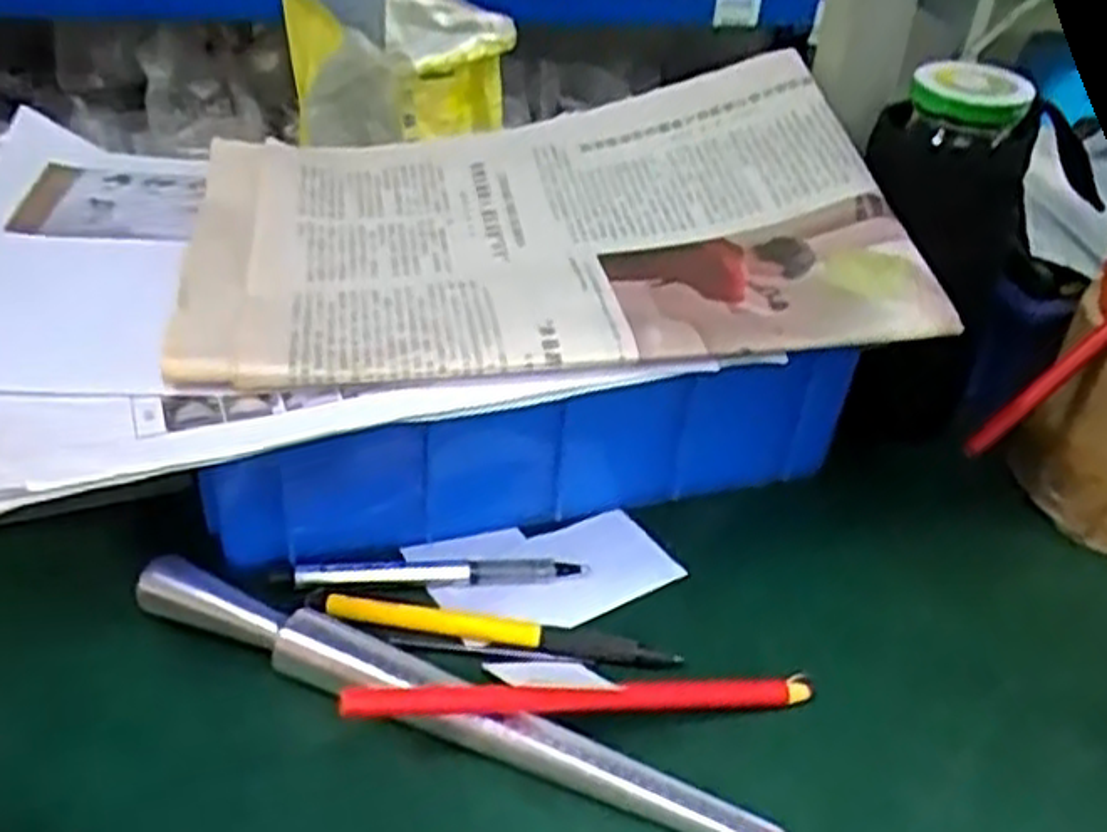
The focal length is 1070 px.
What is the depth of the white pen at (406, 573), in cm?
42.8
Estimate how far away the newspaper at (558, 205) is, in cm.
45.5
